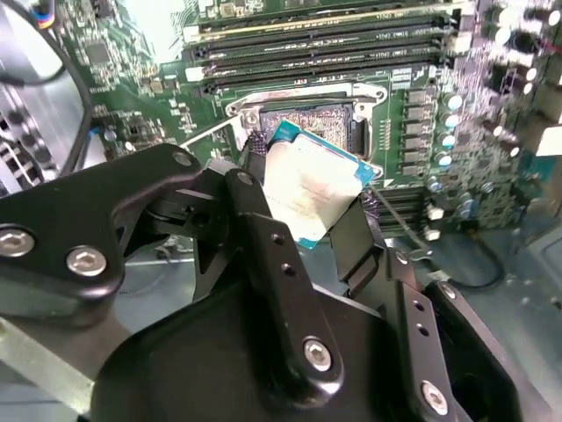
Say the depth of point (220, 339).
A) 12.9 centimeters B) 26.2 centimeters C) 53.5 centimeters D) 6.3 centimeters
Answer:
D
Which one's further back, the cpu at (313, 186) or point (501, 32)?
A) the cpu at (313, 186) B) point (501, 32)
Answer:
B
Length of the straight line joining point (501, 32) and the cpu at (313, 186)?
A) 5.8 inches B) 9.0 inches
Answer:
A
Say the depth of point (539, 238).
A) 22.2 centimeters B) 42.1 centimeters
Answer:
A
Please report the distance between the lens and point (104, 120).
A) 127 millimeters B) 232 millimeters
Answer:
B
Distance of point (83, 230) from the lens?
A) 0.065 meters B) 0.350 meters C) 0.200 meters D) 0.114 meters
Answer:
A
